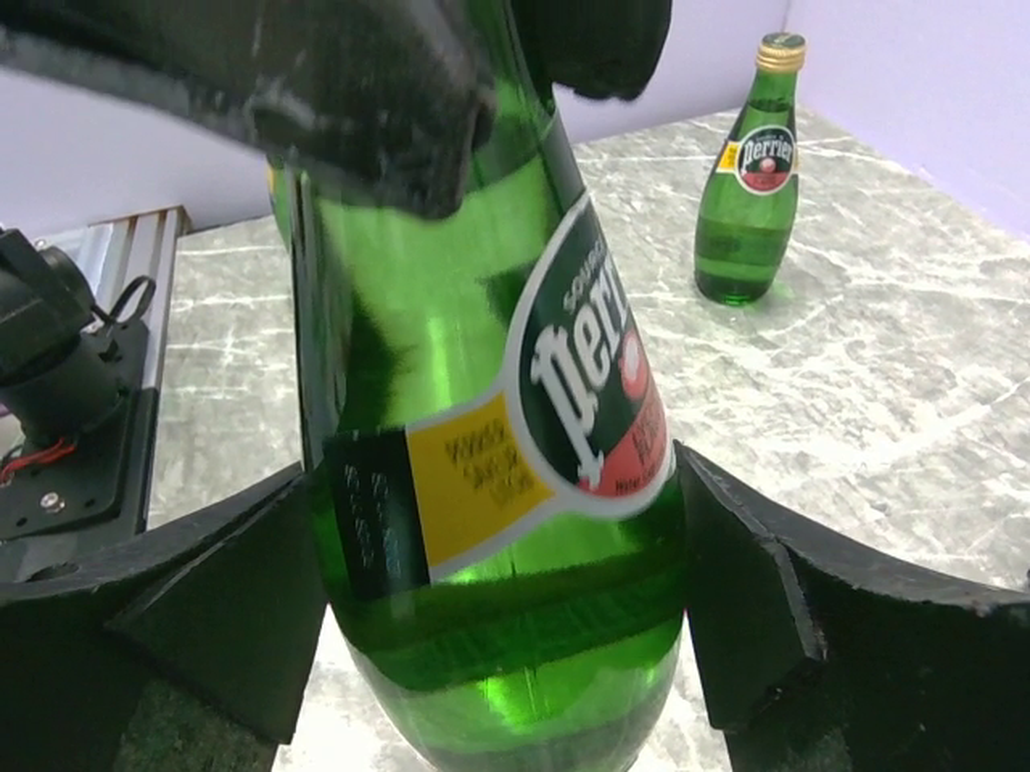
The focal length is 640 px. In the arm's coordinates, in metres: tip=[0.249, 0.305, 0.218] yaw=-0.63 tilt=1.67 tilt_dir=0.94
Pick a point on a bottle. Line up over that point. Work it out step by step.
Bottle: pixel (749, 200)
Where the gripper would land: (548, 737)
Offset right in the image ≈ 0.146 m
Offset up in the image ≈ 0.302 m
Image right, in the arm's axes = (cos(yaw), sin(yaw)) = (cos(-0.63), sin(-0.63)) = (0.808, -0.589)
Image up, in the arm's axes = (-sin(yaw), cos(yaw)) = (0.589, 0.808)
Move = offset right × image right + offset up × image up = 0.146 × (0.808, -0.589) + 0.302 × (0.589, 0.808) = (0.296, 0.158) m
New position = tip + move = (0.249, 0.305) + (0.296, 0.158) = (0.545, 0.463) m
Length of the move = √(0.296² + 0.158²) = 0.336 m
Lined up already (within 0.02 m)? 0.336 ≥ 0.02, so no
